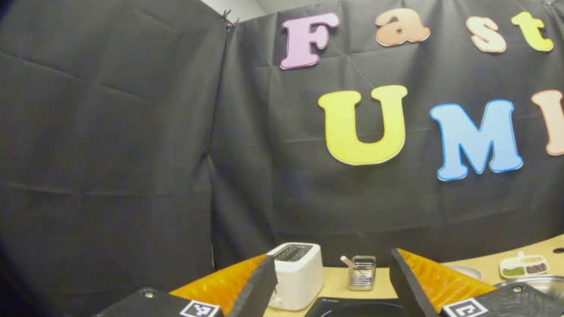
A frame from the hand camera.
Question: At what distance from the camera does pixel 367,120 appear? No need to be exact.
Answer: 88 cm

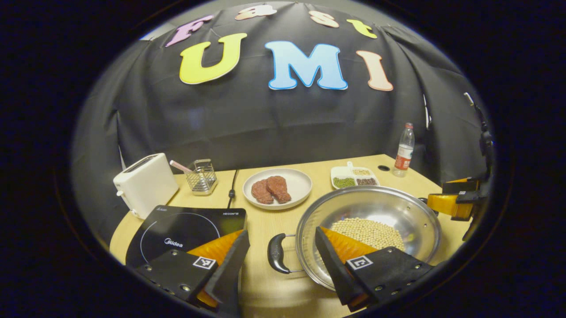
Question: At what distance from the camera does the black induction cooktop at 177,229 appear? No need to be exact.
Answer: 22 cm

